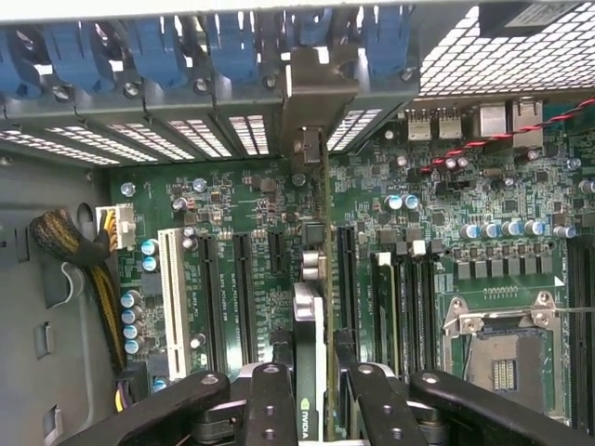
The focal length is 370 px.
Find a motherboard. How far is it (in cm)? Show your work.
Location: (447, 274)
Edge pixels: (120, 273), (568, 273)
Apparent size = 568 - 120 = 448 px
Actual size ≈ 27.6 cm
Distance = focal length · actual size / apparent size = 370 · 27.6 / 448 = 22.8 cm
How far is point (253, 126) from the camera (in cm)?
14.0
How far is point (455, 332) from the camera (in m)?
0.23
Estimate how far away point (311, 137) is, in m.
0.14
